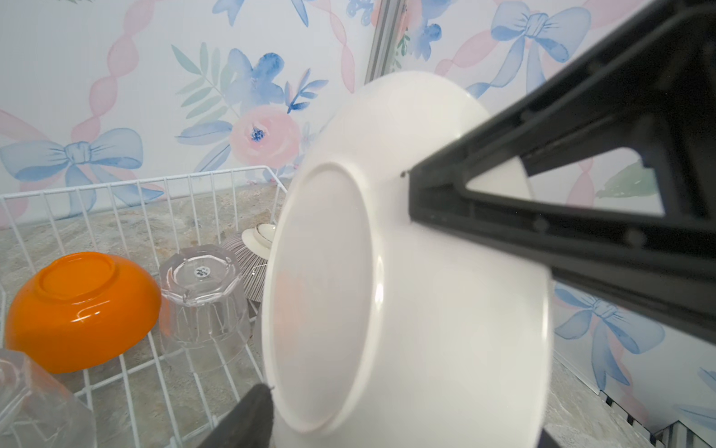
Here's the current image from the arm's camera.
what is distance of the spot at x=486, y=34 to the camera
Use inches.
About 19.4 inches.
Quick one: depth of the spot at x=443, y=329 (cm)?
About 7.6 centimetres.
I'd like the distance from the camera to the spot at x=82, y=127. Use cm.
About 43.6 centimetres.
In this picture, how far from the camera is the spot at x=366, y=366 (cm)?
About 8.8 centimetres.
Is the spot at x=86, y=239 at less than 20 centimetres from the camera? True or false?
False.
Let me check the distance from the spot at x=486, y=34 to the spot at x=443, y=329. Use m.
About 0.559 metres.
